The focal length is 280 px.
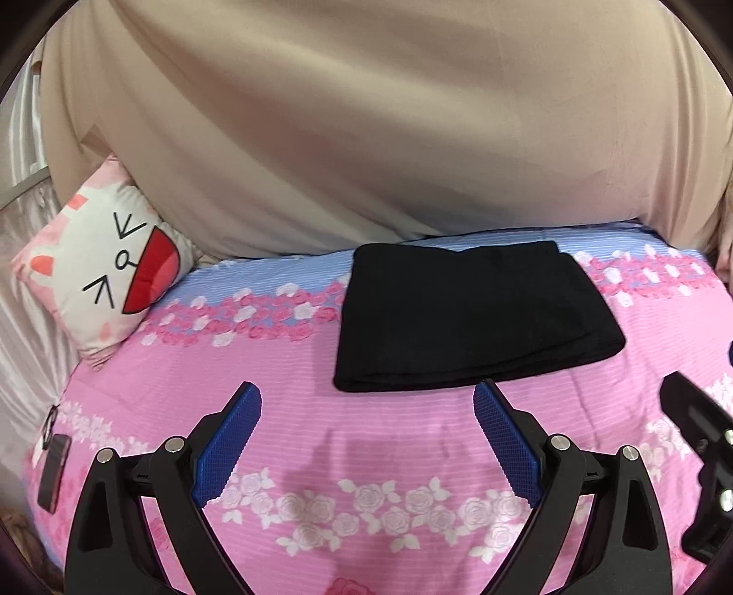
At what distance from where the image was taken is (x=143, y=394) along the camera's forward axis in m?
0.294

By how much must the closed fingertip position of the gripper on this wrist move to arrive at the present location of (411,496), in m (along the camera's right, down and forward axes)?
(0.032, 0.107, 0.046)

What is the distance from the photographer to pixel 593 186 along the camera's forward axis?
0.949ft

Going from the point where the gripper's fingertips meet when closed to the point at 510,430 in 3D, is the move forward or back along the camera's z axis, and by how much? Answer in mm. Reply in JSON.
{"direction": "back", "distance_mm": 53}

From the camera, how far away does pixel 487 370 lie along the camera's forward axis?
0.751ft

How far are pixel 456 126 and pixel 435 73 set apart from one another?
0.223 feet

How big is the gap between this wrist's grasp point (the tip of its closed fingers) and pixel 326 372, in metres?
0.169

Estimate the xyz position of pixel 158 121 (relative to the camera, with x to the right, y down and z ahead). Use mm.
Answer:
(-336, -297, 284)

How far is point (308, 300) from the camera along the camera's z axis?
1.316ft

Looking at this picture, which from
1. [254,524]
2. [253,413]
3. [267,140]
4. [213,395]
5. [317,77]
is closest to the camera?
[253,413]

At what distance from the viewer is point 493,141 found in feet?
0.881

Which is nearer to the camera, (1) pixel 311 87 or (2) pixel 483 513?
(2) pixel 483 513

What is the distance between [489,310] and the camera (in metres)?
0.256

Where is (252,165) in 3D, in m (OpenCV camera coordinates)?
(-0.172, -0.209, 0.358)

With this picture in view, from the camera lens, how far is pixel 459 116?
25.3cm

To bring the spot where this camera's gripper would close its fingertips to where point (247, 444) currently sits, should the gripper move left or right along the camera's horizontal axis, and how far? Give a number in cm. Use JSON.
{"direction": "left", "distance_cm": 11.5}

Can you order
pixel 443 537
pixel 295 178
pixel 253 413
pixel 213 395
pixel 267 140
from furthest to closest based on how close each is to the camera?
pixel 295 178 > pixel 267 140 > pixel 213 395 > pixel 443 537 > pixel 253 413

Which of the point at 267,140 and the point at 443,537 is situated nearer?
the point at 443,537

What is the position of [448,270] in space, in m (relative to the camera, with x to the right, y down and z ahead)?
(0.088, -0.040, 0.305)

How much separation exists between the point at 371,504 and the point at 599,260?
0.464 metres

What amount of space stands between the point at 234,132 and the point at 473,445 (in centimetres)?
46.3

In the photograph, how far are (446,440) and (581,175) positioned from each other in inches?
14.92

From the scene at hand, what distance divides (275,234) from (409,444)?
39.4 cm

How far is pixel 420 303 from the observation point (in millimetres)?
278

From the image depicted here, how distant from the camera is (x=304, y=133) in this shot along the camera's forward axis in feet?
0.970

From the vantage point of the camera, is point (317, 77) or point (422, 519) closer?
point (422, 519)

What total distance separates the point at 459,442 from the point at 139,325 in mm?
602
